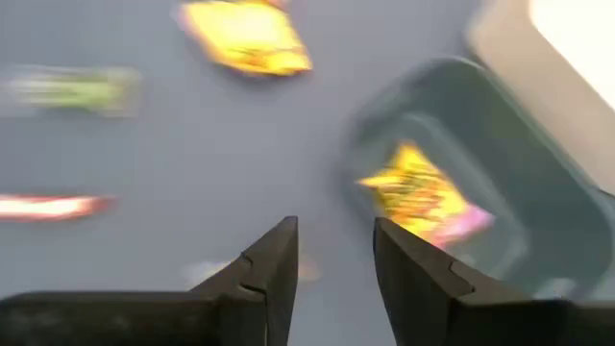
Input: How far is it, along the gripper's heading, from the fingertips to the yellow packet seen at [242, 30]? Give it in cm. Tell me briefly.
Output: Around 14.3 centimetres to go.
Input: Please check if the fingers are aligned to the yellow packet seen at [242, 30] within 5 centimetres.
Output: no
